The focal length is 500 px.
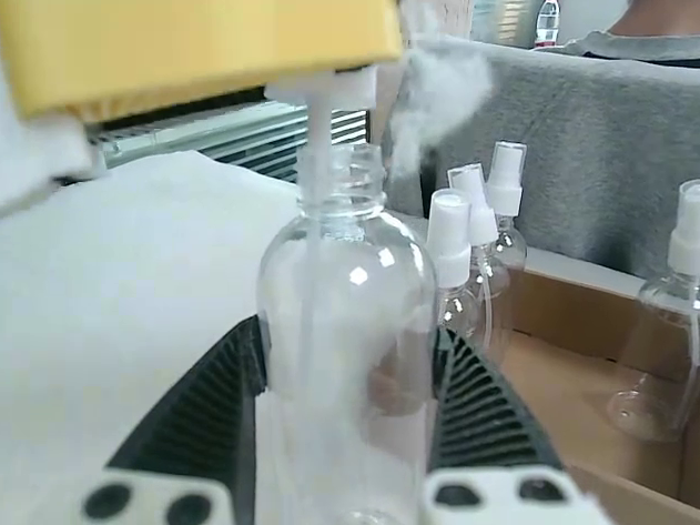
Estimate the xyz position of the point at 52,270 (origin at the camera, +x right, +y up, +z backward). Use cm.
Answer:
(-25.2, -0.7, -43.3)

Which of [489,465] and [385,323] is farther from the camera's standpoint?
[385,323]

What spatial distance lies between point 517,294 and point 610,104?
18.8 cm

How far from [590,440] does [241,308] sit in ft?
0.849

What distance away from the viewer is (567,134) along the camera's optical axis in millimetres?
433

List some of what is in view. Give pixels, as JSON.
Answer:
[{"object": "red-labelled bottle", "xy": [546, 13]}, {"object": "clear bottle", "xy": [344, 330]}]

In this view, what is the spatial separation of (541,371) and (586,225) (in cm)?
16.7

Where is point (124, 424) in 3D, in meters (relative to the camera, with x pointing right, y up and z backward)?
(-0.128, -0.092, -0.288)

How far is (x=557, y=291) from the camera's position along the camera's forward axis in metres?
0.338

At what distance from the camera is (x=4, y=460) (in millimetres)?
263

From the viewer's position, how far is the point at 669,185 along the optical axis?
0.401 metres

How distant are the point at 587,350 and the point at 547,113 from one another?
0.697ft

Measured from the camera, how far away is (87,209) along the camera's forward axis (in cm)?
54.2

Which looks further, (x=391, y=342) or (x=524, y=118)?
(x=524, y=118)

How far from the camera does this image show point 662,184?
1.323 ft

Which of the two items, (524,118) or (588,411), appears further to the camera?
(524,118)

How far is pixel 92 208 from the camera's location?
1.790 ft

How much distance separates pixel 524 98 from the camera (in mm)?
443
